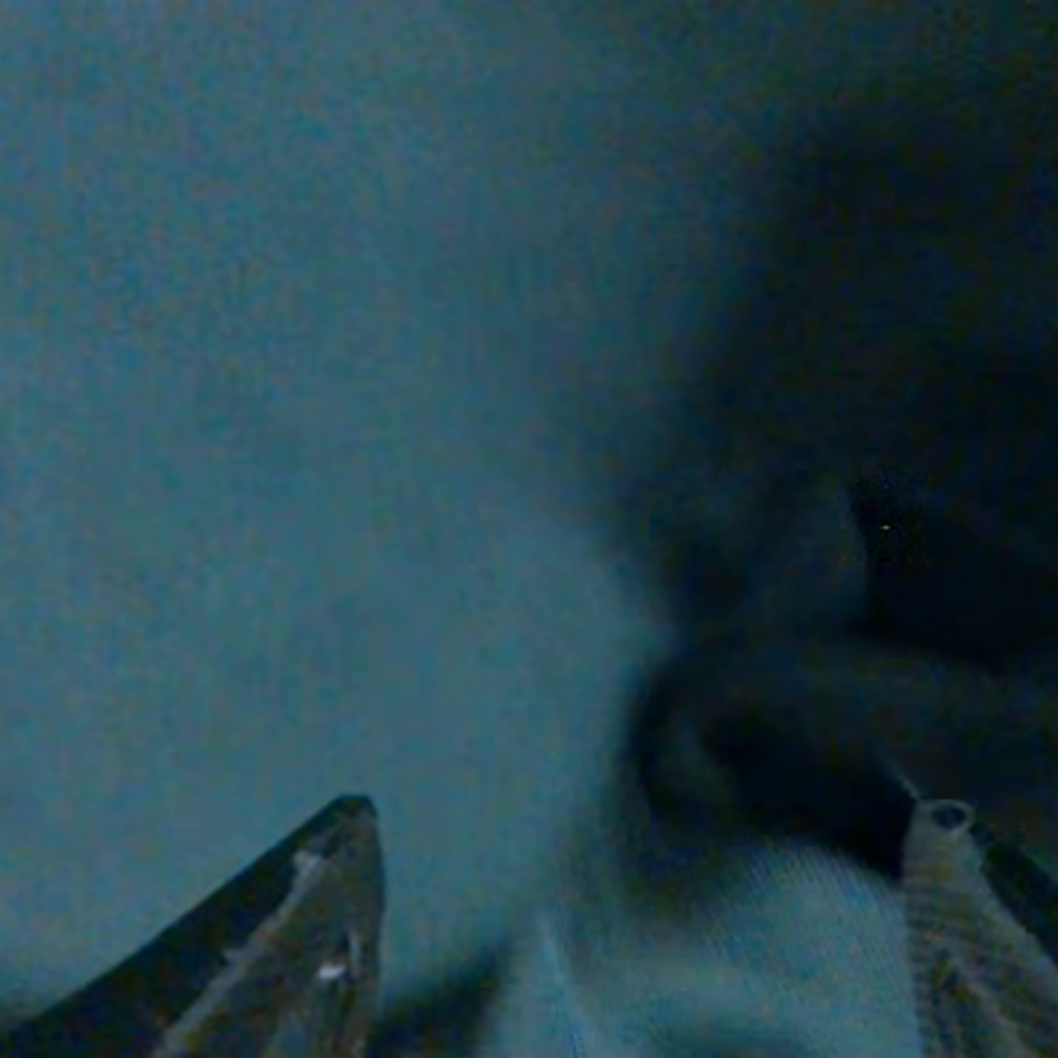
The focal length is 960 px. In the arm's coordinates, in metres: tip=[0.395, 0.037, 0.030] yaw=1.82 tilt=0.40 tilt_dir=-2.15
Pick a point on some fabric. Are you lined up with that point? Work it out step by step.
Fabric: pixel (268, 454)
Spot straight below the gripper: (721, 736)
Error right in the picture ≈ -0.073 m
Error up in the picture ≈ 0.038 m
Picture right, in the arm's axes = (cos(yaw), sin(yaw)) = (cos(1.82), sin(1.82)) = (-0.247, 0.969)
Picture up, in the arm's axes = (-sin(yaw), cos(yaw)) = (-0.969, -0.247)
Move = error right × picture right + error up × picture up = -0.073 × (-0.247, 0.969) + 0.038 × (-0.969, -0.247) = (-0.019, -0.080) m
Target = tip + move = (0.395, 0.037) + (-0.019, -0.080) = (0.376, -0.043) m
Distance to move = √((-0.019)² + (-0.080)²) = 0.082 m
Lined up (within 0.02 m)? 0.082 ≥ 0.02, so no
